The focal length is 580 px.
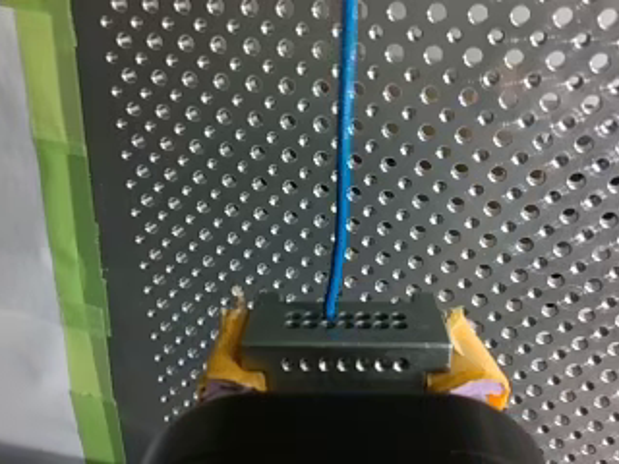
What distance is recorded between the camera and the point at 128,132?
14.81 inches

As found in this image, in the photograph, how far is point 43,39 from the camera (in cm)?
36.7

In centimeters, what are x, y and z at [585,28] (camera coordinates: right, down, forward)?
(13.1, -9.7, 27.4)

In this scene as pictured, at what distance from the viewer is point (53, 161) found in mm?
404

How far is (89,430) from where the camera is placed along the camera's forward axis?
1.679ft

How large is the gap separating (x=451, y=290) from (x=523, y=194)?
0.243 ft

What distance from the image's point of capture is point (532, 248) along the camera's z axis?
1.068 ft

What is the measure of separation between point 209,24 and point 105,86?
0.272ft

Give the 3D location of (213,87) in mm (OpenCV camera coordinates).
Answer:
(-56, -84, 345)

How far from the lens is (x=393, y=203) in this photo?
0.34m

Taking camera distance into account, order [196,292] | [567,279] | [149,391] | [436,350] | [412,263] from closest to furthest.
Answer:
[436,350] → [567,279] → [412,263] → [196,292] → [149,391]

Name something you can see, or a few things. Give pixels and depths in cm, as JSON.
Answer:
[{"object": "connector", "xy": [347, 327], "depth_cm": 11.6}]

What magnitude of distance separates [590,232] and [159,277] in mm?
284

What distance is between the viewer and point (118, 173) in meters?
0.39

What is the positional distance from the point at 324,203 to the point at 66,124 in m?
0.18

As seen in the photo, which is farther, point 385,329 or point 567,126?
point 567,126

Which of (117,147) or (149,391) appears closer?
(117,147)

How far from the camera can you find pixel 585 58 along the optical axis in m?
0.28
